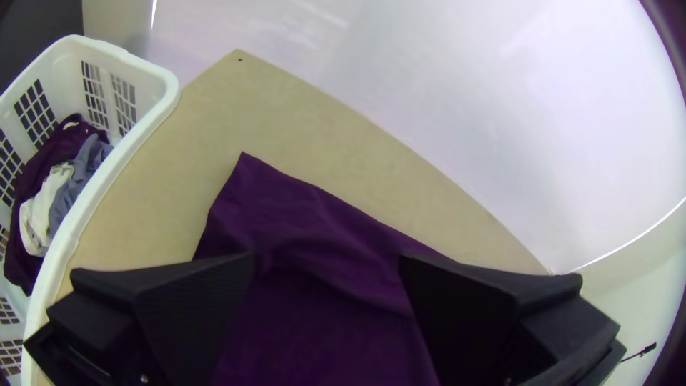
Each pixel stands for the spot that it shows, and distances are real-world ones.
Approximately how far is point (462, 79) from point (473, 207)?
0.831 feet

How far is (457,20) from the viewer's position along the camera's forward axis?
0.294 meters

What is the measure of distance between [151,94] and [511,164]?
2.391ft

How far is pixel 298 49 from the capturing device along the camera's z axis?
17.16 inches

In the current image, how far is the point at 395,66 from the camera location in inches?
16.13

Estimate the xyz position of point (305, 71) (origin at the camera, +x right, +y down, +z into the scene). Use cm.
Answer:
(-4.3, -26.6, 47.3)

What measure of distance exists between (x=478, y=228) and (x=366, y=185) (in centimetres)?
27.0

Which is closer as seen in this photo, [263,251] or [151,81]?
[263,251]

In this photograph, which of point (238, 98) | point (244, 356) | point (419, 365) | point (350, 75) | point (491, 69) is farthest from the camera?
point (350, 75)

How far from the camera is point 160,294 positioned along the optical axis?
4.6cm

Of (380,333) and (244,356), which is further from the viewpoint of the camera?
(380,333)

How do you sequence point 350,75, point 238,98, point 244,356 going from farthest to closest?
point 350,75, point 238,98, point 244,356

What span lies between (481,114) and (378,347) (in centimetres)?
46.8

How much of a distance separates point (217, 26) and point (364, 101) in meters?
0.381

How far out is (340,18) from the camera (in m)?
0.362

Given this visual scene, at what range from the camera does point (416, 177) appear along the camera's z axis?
37.8 centimetres

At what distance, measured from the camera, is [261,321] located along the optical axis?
186 mm

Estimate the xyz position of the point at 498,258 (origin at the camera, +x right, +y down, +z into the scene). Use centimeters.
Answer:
(35.8, 12.6, 40.8)

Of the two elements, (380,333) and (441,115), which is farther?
(441,115)

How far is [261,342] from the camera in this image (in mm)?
178

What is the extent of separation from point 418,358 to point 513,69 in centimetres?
49.9

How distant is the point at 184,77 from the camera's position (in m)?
0.555

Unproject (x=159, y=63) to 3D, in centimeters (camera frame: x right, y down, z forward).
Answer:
(-49.6, -39.9, 53.2)
